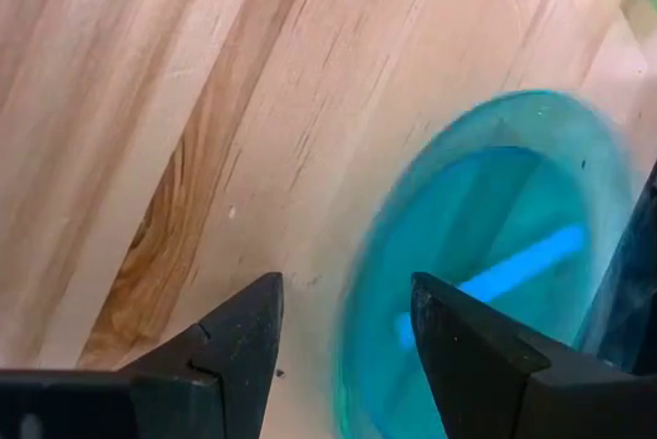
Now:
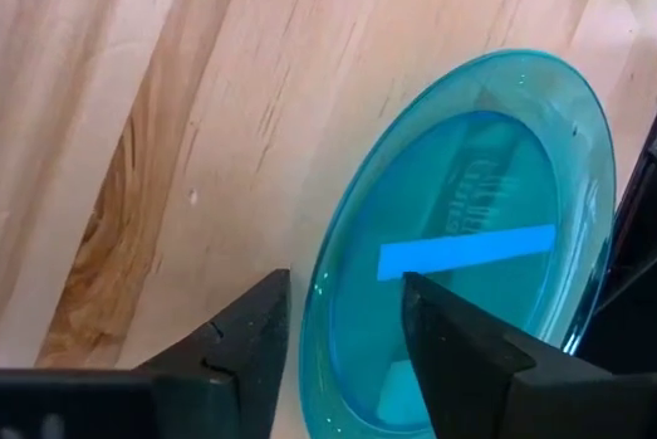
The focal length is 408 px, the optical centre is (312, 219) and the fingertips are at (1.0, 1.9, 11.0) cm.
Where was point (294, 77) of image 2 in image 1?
[329, 106]
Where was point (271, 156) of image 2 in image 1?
[304, 178]
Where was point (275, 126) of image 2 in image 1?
[309, 150]
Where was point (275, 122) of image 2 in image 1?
[309, 147]
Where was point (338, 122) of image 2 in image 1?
[366, 150]
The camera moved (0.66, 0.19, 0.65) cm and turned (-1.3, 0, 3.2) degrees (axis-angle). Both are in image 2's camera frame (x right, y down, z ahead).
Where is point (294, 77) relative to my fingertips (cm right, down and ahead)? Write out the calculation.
In image 1: (329, 106)
Lens distortion: small
With the camera's turn undone = (329, 106) rotated by (1.3, 0, -3.2) degrees = (322, 95)
Parallax in x = 322 - 294 = 28 px
Pixels from centre = 322 - 312 = 10 px
Depth = (focal length * move right - pixels from centre * move ahead) / parallax = (408 * 0.66 - 10 * 0.65) / 28 = (269.28 - 6.5) / 28 = 262.78 / 28 = 9.4 cm
Right of the camera = (x - centre x) * depth / focal length = (294 - 312) * 9.4 / 408 = -0.4 cm
Down from the camera = (y - centre y) * depth / focal length = (77 - 219) * 9.4 / 408 = -3.3 cm
Offset = (right, down, depth) - fingertips = (-0.4, -3.3, 9.4) - (1.0, 1.9, 11.0) = (-1.4, -5.2, -1.6) cm
Would the fingertips close on that exact spot? no
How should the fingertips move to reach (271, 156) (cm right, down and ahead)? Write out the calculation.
In image 1: (304, 178)
Lens distortion: small
With the camera's turn undone = (304, 178) rotated by (1.3, 0, -3.2) degrees = (301, 169)
Parallax in x = 301 - 271 = 30 px
Pixels from centre = 301 - 312 = -11 px
Depth = (focal length * move right - pixels from centre * move ahead) / parallax = (408 * 0.66 - (-11) * 0.65) / 30 = (269.28 - (-7.15)) / 30 = 276.43 / 30 = 9.2 cm
Right of the camera = (x - centre x) * depth / focal length = (271 - 312) * 9.2 / 408 = -0.9 cm
Down from the camera = (y - centre y) * depth / focal length = (156 - 219) * 9.2 / 408 = -1.4 cm
Offset = (right, down, depth) - fingertips = (-0.9, -1.4, 9.2) - (1.0, 1.9, 11.0) = (-1.9, -3.3, -1.8) cm
Would the fingertips close on that exact spot? no
